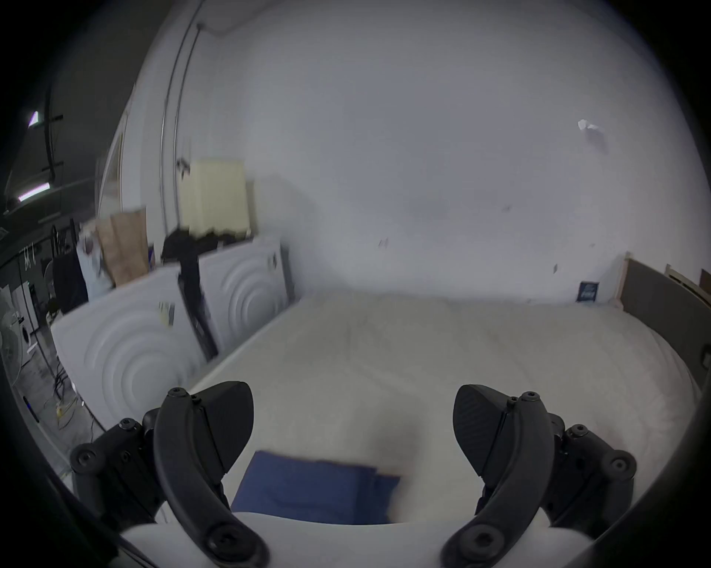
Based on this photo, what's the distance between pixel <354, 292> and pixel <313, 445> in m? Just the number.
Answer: 0.836
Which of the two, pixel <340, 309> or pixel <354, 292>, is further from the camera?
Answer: pixel <354, 292>
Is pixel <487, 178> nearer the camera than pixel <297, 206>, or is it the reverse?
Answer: pixel <487, 178>
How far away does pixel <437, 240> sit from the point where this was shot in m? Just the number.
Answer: 1.001
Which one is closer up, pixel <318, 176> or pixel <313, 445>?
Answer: pixel <313, 445>
